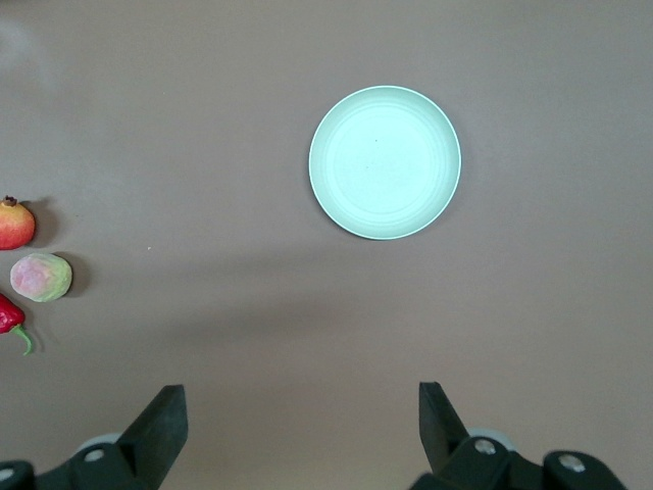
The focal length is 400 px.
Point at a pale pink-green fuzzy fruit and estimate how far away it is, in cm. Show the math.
Location: (40, 277)
Opposite edges: (41, 253), (41, 302)
Span in pixels = 302 − 253 = 49 px
Actual span ≈ 7.6 cm
Distance = focal length × actual span / span in pixels = 400 × 7.6 / 49 = 62.0 cm
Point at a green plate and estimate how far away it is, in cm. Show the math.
Location: (384, 161)
Opposite edges: (385, 86), (385, 240)
Span in pixels = 240 − 86 = 154 px
Actual span ≈ 22.6 cm
Distance = focal length × actual span / span in pixels = 400 × 22.6 / 154 = 58.7 cm
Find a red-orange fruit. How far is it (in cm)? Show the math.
Location: (11, 225)
Opposite edges: (18, 202), (18, 247)
Span in pixels = 247 − 202 = 45 px
Actual span ≈ 6.9 cm
Distance = focal length × actual span / span in pixels = 400 × 6.9 / 45 = 61.3 cm
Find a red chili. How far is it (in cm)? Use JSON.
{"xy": [7, 316], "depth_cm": 63.7}
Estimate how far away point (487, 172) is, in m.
0.600
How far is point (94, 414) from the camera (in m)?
0.678
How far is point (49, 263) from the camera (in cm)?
60.4
